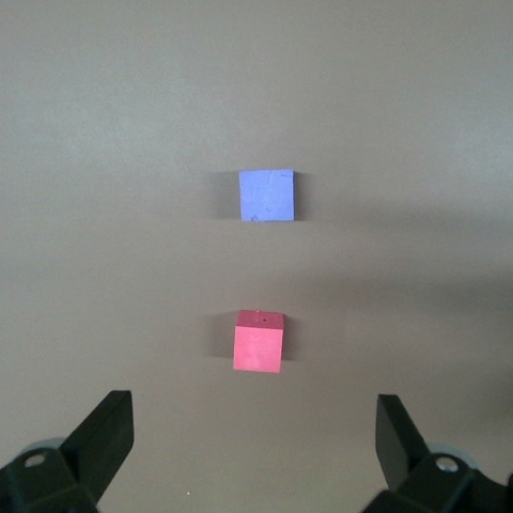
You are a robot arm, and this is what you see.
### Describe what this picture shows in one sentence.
Two small blocks, one blue and one pink, sit apart on a plain grey surface, with two black gripper fingers at the bottom corners.

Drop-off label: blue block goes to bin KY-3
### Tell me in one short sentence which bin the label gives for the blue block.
The blue block goes to bin KY-3.

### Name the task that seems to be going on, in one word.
Stacking

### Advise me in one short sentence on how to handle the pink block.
Grip it gently by two opposite sides and lift it straight up.

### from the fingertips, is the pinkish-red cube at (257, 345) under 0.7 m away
yes

